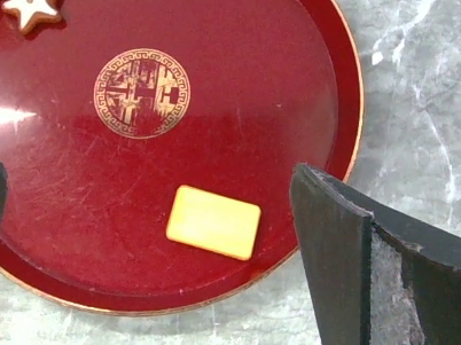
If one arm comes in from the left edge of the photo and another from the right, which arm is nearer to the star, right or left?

left

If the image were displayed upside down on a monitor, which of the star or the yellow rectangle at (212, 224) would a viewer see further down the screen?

the star

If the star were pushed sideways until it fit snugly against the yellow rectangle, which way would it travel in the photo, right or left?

right

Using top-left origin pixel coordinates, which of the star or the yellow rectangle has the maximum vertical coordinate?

the yellow rectangle

